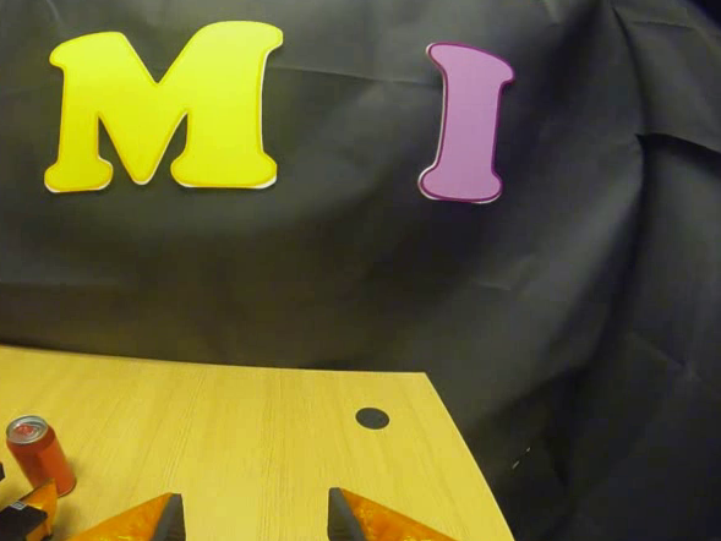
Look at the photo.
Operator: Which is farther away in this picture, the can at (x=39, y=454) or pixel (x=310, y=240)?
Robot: Pixel (x=310, y=240).
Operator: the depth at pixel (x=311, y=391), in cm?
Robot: 63.9 centimetres.
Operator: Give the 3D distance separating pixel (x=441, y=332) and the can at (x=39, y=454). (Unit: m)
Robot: 0.660 metres.
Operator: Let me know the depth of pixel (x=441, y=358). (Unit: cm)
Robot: 73.2 centimetres.
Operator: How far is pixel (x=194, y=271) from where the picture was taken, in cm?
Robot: 56.9 centimetres.
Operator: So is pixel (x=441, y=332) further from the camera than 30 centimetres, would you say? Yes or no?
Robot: Yes.
